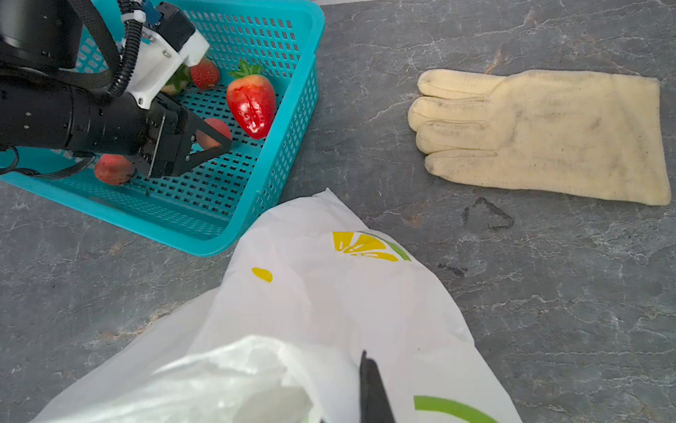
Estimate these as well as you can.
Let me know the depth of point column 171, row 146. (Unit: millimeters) roughly 318 mm
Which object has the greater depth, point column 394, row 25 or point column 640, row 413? point column 394, row 25
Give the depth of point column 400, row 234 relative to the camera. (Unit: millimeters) roughly 346 mm
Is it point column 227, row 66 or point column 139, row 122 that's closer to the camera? point column 139, row 122
